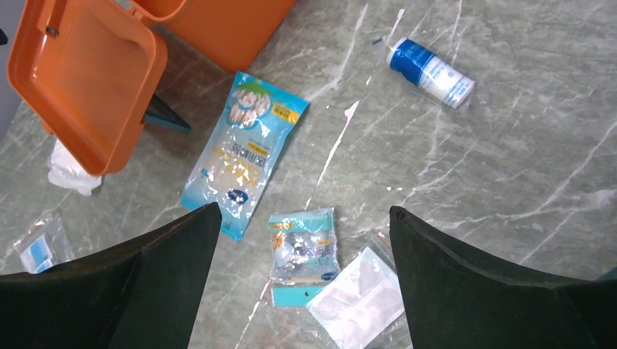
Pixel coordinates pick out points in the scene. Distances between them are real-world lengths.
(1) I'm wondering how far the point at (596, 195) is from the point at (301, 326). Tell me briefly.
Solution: That's roughly 29.5 cm.
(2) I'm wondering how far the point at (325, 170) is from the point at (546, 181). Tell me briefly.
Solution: That's roughly 20.4 cm.
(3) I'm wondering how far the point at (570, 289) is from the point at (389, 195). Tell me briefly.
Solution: That's roughly 27.5 cm.
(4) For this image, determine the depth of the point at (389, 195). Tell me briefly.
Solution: That's 31.6 cm.
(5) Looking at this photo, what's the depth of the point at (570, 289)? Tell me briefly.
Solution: Close to 4.4 cm.
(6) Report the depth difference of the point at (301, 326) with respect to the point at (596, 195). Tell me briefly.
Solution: About 5.7 cm further away.
